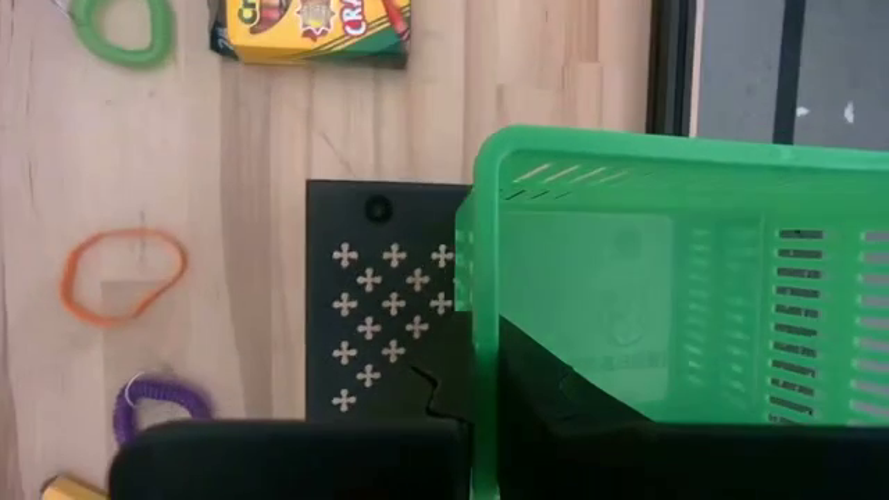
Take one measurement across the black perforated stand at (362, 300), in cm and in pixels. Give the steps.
True size ≈ 4.8 cm
Opposite edges: (306, 300), (454, 300)
Size in pixels = 454 − 306 = 148 px
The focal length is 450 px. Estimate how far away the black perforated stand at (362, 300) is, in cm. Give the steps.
Distance from the camera = focal length × true size / size in pixels = 450 × 4.8 / 148 = 14.6 cm
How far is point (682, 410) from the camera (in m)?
0.192
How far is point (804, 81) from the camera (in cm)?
129.4
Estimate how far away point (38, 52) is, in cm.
23.9
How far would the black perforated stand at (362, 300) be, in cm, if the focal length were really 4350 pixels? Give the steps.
Distance from the camera = focal length × true size / size in pixels = 4350 × 4.8 / 148 = 141.1 cm
